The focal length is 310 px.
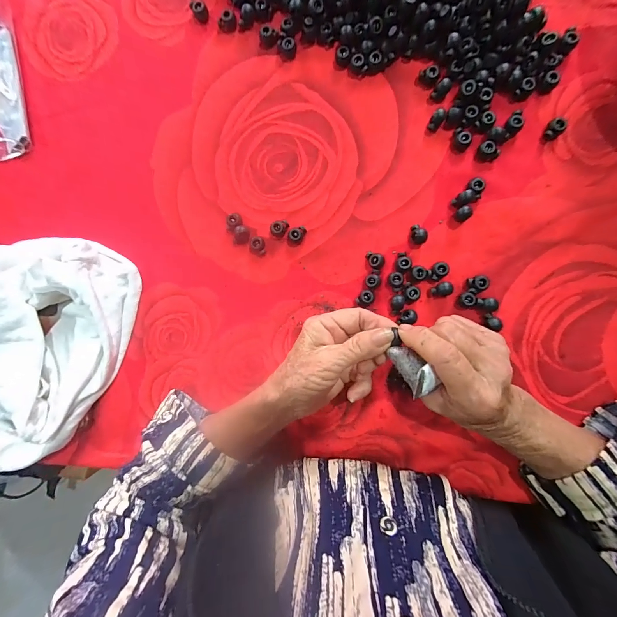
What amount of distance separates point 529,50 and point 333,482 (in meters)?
0.424

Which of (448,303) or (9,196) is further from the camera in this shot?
(9,196)

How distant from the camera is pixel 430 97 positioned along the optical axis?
0.298m

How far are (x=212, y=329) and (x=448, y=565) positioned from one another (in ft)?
0.893

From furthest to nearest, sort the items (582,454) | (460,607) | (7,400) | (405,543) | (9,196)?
1. (9,196)
2. (7,400)
3. (582,454)
4. (405,543)
5. (460,607)

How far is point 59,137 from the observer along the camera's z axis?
33.1 centimetres

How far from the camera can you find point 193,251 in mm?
326

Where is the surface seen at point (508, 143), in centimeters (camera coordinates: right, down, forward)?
(19.0, -15.7, 29.3)

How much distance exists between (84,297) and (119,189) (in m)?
0.121

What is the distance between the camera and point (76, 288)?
29.0 centimetres

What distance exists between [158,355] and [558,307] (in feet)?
1.309

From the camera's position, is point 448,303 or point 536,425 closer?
point 536,425

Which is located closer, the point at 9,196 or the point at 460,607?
the point at 460,607

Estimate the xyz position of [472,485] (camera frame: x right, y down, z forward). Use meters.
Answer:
(0.153, 0.165, 0.287)

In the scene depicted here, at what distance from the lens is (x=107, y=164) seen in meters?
0.327

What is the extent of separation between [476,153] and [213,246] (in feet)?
0.906

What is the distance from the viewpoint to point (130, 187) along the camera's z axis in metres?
0.326

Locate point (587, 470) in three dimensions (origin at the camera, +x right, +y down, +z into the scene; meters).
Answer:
(0.216, 0.126, 0.239)

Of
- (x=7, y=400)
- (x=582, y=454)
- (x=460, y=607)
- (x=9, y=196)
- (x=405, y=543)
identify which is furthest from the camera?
(x=9, y=196)

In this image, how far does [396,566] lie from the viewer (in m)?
0.197

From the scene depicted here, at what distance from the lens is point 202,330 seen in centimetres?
32.4

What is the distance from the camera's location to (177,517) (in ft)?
0.893

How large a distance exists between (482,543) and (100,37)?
0.590 m
